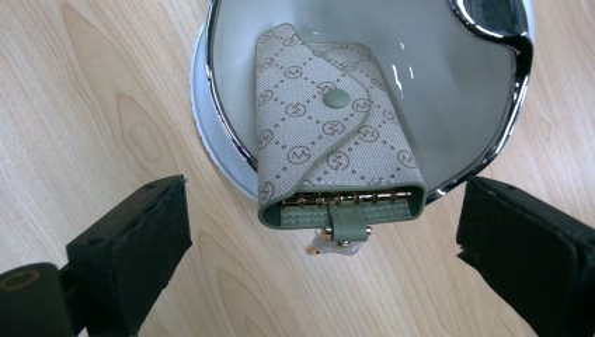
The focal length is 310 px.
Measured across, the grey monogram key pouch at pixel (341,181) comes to 59 millimetres.
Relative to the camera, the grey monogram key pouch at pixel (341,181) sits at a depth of 108 millimetres.
